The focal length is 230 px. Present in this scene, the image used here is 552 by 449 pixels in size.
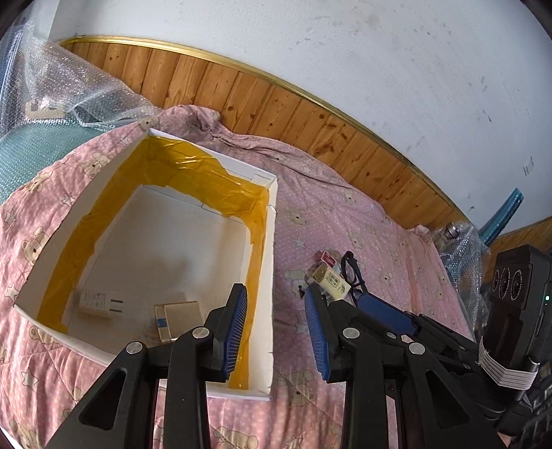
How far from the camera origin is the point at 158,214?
33.6 centimetres

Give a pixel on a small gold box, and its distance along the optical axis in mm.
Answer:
[178, 315], 212 mm

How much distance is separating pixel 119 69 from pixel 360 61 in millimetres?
704

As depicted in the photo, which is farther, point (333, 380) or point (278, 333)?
point (278, 333)

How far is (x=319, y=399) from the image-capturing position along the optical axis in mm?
245

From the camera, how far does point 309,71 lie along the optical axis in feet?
1.600

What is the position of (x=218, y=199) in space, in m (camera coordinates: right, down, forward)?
(-0.101, -0.044, 0.384)

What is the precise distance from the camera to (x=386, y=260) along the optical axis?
0.584 m

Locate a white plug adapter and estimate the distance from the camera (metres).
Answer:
(100, 303), 0.192 metres

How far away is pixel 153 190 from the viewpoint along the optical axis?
0.357 meters

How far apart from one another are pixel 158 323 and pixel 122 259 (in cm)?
12.4

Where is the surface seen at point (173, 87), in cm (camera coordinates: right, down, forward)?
(-29.0, -39.3, 50.4)

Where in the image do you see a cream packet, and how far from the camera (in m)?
(330,281), 0.390 m

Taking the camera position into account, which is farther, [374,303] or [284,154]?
[284,154]

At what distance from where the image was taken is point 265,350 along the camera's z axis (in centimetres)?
16.6

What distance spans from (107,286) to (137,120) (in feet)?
1.383

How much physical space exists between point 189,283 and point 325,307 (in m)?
0.247

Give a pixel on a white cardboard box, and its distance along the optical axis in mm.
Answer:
(268,262), 230 mm

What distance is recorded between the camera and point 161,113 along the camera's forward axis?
1.564ft

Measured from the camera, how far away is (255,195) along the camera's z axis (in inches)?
14.68

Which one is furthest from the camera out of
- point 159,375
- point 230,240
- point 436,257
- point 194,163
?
point 436,257
